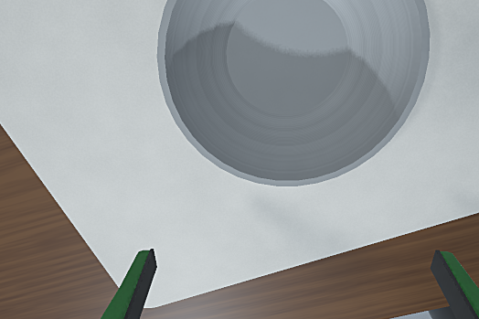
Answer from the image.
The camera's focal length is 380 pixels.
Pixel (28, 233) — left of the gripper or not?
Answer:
Yes
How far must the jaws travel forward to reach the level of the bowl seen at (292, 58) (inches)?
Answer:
Approximately 3.0 in
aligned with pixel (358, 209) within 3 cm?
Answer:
No
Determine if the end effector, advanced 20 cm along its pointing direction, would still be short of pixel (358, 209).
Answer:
No
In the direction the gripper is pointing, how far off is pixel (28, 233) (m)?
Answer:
Approximately 0.070 m
